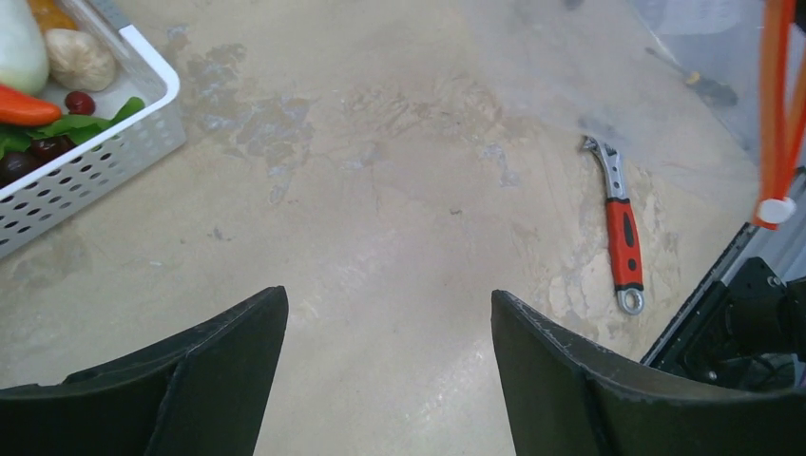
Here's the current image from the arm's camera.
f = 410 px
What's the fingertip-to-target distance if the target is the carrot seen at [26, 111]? 29.8 cm
